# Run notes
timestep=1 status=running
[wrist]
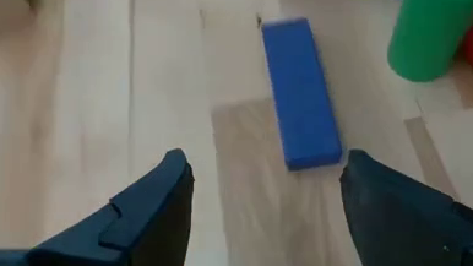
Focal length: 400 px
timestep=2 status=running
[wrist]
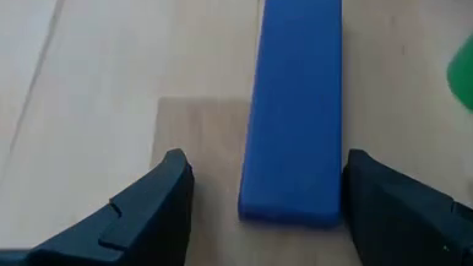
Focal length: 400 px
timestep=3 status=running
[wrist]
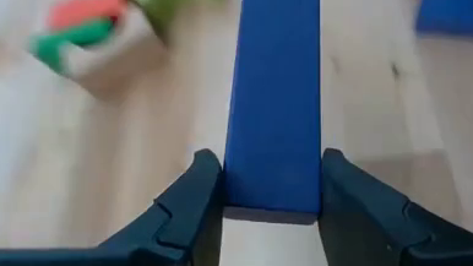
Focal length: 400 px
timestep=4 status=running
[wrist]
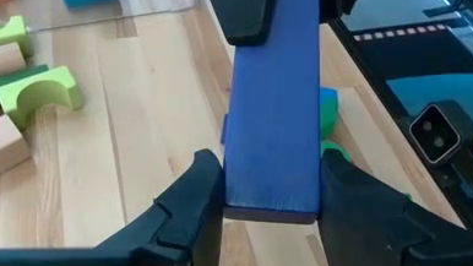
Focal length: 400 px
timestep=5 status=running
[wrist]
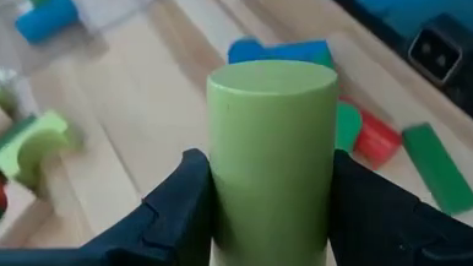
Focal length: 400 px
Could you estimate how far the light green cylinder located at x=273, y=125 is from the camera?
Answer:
roughly 80 mm
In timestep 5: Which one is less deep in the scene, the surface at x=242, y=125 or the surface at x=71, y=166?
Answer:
the surface at x=242, y=125
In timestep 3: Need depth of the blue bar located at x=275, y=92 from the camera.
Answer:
roughly 108 mm
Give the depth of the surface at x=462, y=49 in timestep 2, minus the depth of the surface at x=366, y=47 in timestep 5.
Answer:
-272 mm
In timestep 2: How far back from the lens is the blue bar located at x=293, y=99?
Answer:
roughly 109 mm
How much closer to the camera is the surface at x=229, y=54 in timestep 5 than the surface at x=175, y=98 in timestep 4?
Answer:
63 mm
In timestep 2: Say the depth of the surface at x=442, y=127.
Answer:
roughly 120 mm
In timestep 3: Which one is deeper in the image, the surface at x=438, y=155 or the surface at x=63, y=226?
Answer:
the surface at x=63, y=226
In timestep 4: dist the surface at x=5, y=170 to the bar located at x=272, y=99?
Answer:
roughly 281 mm
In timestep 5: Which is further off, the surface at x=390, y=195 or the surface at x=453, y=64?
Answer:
the surface at x=453, y=64
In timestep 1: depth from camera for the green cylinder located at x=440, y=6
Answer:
roughly 145 mm
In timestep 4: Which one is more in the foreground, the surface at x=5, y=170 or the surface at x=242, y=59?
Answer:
the surface at x=242, y=59
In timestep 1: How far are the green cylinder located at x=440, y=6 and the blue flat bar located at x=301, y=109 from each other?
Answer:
roughly 69 mm
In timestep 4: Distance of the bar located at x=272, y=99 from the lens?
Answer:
roughly 108 mm
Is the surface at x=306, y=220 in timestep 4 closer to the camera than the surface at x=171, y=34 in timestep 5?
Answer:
yes
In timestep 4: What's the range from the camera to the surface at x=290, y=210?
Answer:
roughly 96 mm
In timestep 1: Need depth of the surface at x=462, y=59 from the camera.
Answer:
roughly 193 mm
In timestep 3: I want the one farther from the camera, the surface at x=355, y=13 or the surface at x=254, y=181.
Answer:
the surface at x=355, y=13
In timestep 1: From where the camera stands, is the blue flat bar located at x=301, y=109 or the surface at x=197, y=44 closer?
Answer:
the blue flat bar located at x=301, y=109
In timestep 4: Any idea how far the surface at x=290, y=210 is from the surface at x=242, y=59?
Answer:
roughly 44 mm
